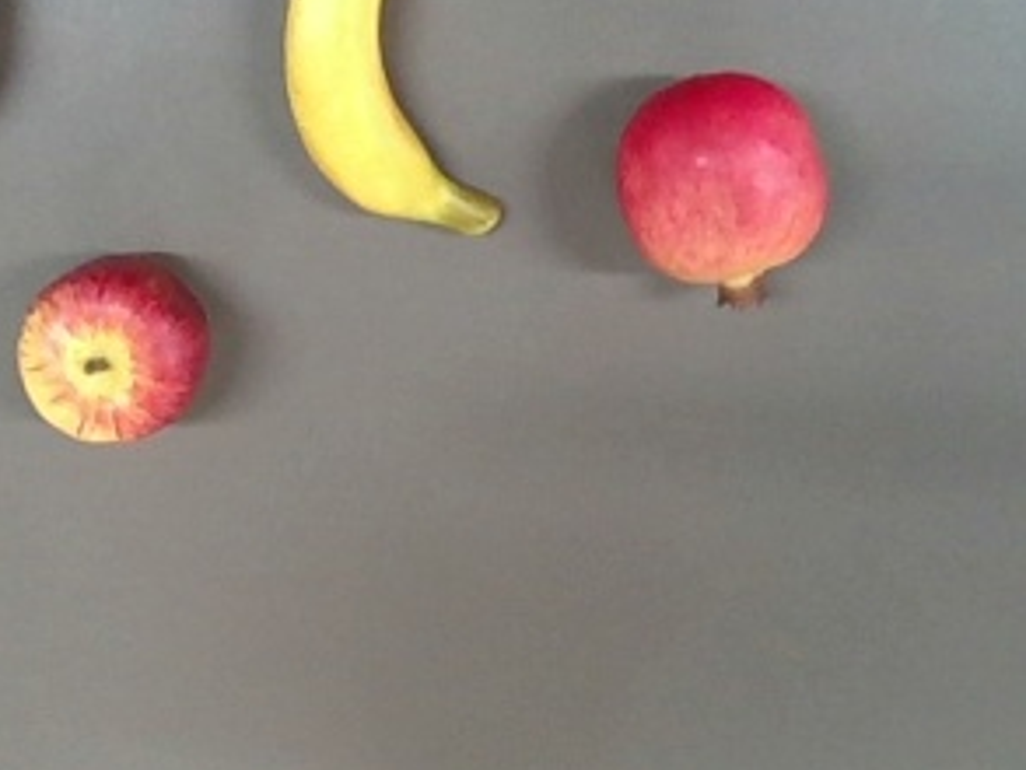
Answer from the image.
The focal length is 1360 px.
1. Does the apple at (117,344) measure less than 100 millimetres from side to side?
Yes
